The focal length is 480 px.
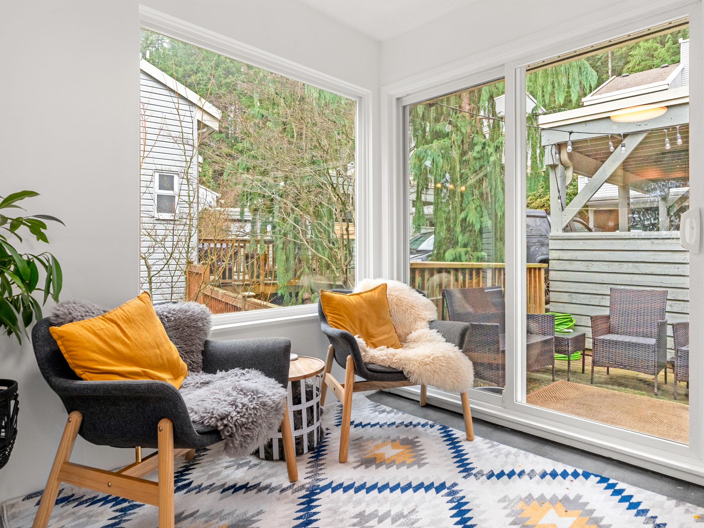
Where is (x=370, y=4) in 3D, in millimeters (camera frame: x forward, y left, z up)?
(2939, -118, 1595)

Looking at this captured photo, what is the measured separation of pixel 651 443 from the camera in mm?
2145

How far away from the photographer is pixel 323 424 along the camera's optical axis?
9.08 ft

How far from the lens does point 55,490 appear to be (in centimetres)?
170

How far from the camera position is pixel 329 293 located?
2.75 metres

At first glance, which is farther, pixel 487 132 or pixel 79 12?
pixel 487 132

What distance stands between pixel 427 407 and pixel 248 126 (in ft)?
6.73

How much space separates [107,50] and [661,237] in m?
2.67

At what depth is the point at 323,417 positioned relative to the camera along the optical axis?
2912 millimetres

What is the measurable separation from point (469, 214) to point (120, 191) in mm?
1924

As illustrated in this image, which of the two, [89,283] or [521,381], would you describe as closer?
[89,283]

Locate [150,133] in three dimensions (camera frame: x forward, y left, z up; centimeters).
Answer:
(252, 102, 67)

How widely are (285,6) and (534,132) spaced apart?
1651 millimetres

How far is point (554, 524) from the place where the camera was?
1714 mm

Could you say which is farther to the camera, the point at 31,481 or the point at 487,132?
the point at 487,132

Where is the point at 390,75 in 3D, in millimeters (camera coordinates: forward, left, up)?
(3350, -280, 1325)

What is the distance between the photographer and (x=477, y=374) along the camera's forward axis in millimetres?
2922

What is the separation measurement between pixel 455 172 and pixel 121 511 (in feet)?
8.07

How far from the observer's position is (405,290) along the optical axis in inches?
115

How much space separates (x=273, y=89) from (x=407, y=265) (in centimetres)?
144

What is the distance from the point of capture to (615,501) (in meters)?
1.85
